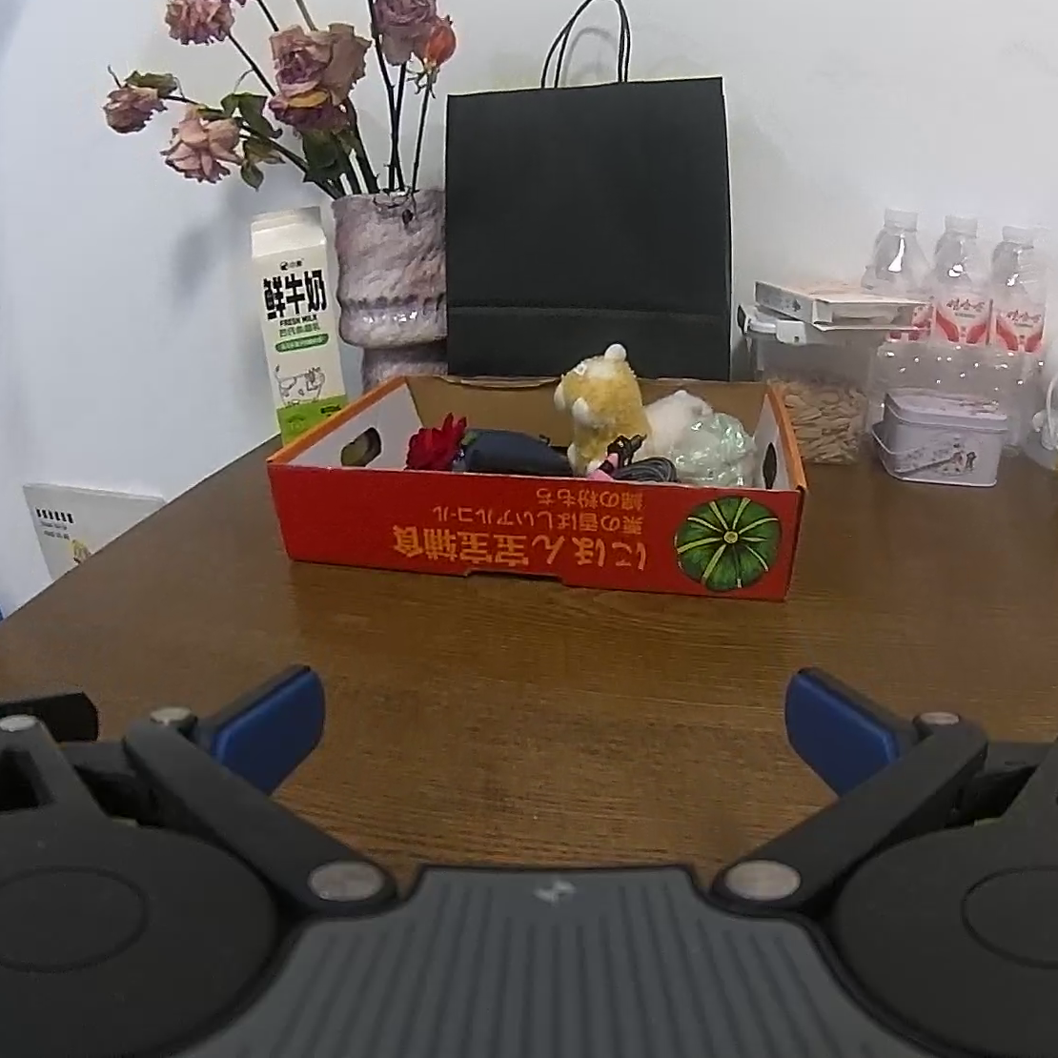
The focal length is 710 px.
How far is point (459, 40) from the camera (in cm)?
61.2
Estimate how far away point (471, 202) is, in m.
0.583
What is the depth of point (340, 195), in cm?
61.5
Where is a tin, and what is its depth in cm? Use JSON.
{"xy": [940, 434], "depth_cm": 52.6}
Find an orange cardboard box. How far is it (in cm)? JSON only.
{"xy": [535, 542], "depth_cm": 40.7}
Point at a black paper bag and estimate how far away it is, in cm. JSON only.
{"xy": [589, 230], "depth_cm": 56.5}
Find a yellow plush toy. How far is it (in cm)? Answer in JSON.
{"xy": [602, 400], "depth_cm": 48.9}
